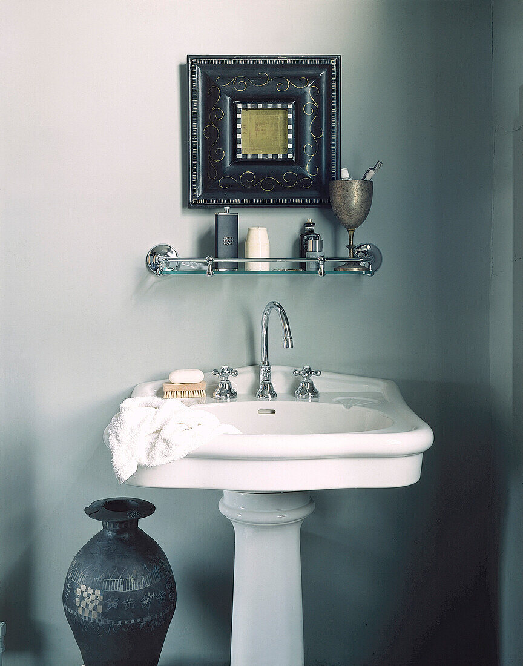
The tarnished silver goblet measures 0.08 m across.
The real-world width of the cream cylindrical jar is close to 0.05 m.
Ranking the white towel and the wooden scrub brush by depth, the farther comes out as the wooden scrub brush.
The estimated length of the tarnished silver goblet is 0.20 m.
The distance between the camera and the white porcelain basin comes out to 1.68 m.
The physical length of the glass shelf seen at column 209, row 268 comes to roughly 0.52 m.
The real-world length of the cream cylindrical jar comes to approximately 0.10 m.
